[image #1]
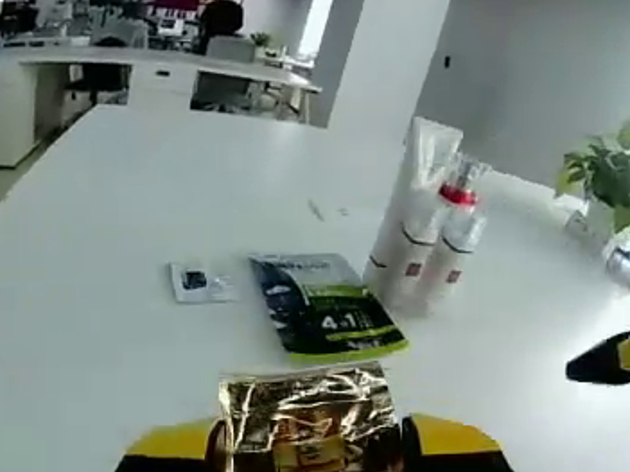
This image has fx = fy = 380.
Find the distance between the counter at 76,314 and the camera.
258 mm
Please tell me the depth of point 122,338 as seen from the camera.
255 mm
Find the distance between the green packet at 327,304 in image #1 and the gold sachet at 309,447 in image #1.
250 mm
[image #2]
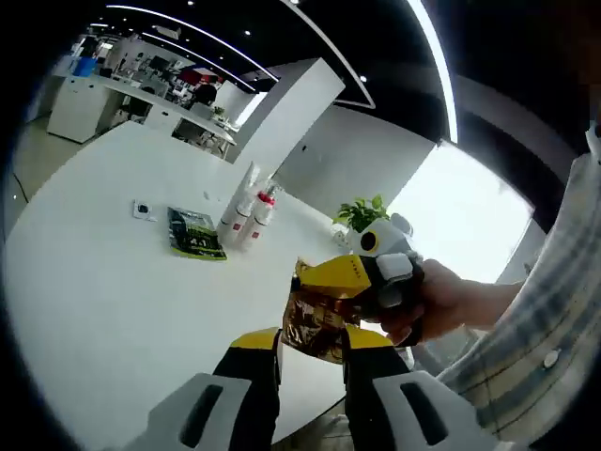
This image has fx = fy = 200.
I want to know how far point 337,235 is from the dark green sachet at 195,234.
893 mm
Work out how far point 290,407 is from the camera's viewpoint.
189 mm
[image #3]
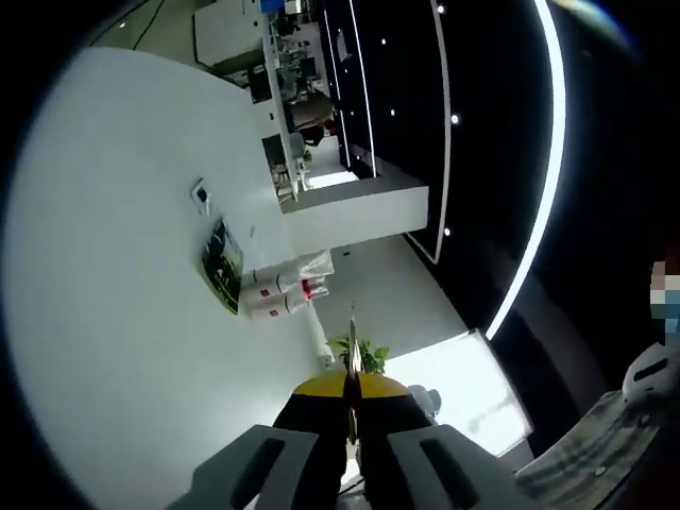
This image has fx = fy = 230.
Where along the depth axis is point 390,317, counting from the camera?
2978 mm
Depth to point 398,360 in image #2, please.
68 mm
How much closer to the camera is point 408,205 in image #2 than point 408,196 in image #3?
511 mm
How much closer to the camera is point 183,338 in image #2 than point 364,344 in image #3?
1039 mm
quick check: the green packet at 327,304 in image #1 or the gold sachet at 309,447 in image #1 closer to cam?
The gold sachet
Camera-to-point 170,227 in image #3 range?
202 mm
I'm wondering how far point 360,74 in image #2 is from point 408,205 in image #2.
2068 mm
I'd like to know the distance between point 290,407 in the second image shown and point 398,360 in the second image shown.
217 mm
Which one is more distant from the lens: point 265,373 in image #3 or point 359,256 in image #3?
Point 359,256 in image #3
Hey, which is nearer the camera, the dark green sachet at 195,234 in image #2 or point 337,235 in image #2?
The dark green sachet at 195,234 in image #2
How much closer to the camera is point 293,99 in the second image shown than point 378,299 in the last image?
937 mm
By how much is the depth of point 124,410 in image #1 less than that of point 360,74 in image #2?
1912 mm
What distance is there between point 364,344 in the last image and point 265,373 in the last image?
897 mm
